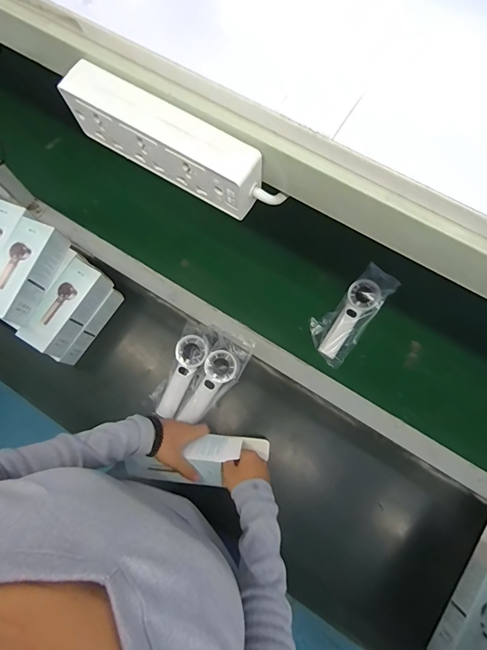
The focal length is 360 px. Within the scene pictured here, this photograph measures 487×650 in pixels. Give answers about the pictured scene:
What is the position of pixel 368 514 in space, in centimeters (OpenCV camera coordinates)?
(23.2, 34.9, 66.2)

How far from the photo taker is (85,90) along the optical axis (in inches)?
10.51

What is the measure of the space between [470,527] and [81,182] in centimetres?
104.9

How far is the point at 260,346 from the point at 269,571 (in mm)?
363

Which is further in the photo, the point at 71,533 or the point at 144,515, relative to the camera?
the point at 144,515

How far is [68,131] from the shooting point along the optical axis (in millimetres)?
847

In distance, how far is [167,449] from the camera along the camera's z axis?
0.57 meters

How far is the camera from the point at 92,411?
2.254 ft

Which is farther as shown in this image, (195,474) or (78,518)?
(195,474)

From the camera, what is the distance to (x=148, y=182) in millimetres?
821

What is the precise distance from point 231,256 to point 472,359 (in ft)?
1.69

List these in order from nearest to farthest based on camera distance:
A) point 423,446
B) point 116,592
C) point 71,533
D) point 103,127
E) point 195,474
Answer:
point 116,592 < point 71,533 < point 103,127 < point 195,474 < point 423,446

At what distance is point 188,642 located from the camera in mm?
226

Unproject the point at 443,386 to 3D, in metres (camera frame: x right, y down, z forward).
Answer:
(0.374, 0.115, 0.669)

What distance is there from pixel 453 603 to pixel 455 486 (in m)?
0.17

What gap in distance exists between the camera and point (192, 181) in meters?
0.28

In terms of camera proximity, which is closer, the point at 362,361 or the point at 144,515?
the point at 144,515

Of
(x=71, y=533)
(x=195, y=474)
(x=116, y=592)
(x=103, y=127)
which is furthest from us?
(x=195, y=474)

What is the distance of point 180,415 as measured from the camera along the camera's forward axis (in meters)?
0.65

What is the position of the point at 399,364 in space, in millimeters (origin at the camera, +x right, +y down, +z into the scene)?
(295, 75, 680)

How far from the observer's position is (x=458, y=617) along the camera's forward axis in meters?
0.55

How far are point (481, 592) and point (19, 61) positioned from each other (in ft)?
3.98

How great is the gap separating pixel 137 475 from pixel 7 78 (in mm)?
801
